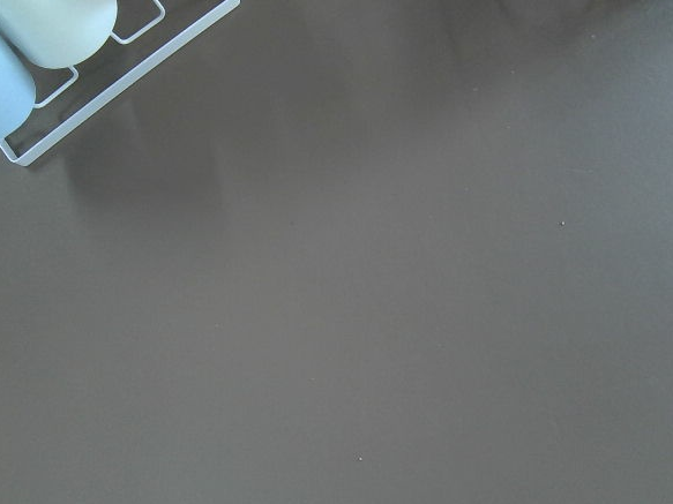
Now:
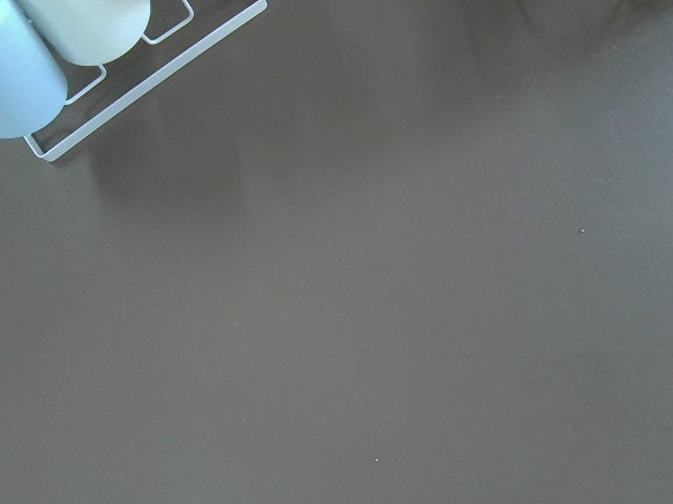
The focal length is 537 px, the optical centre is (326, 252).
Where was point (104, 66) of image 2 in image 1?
[75, 67]
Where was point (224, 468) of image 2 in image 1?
[208, 471]
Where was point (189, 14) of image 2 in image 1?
[161, 12]
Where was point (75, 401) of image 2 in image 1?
[56, 408]
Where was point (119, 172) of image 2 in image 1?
[94, 175]
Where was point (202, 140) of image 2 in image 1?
[178, 140]
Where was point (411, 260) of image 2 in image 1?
[391, 257]
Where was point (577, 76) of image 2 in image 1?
[556, 66]
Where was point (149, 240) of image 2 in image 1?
[126, 243]
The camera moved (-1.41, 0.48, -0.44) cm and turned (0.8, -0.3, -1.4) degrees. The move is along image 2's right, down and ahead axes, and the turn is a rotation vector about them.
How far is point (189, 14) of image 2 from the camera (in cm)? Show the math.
Match in image 1: (161, 12)
Lens distortion: small
Without the rotation = (161, 12) rotated by (-0.8, 0.3, 1.4) degrees = (171, 17)
Parallax in x = 171 − 189 = -18 px
Pixels from centre = 171 − 326 = -155 px
Depth = (focal length × move right − pixels from centre × move ahead) ÷ parallax = (537 × (-1.41) − (-155) × (-0.44)) ÷ (-18) = (-757.17 − 68.2) ÷ (-18) = -825.37 ÷ (-18) = 45.9 cm
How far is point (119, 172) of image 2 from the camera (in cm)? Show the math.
Match in image 1: (94, 175)
Lens distortion: small
Without the rotation = (94, 175) rotated by (-0.8, 0.3, 1.4) degrees = (100, 177)
Parallax in x = 100 − 119 = -19 px
Pixels from centre = 100 − 326 = -226 px
Depth = (focal length × move right − pixels from centre × move ahead) ÷ parallax = (537 × (-1.41) − (-226) × (-0.44)) ÷ (-19) = (-757.17 − 99.44) ÷ (-19) = -856.61 ÷ (-19) = 45.1 cm
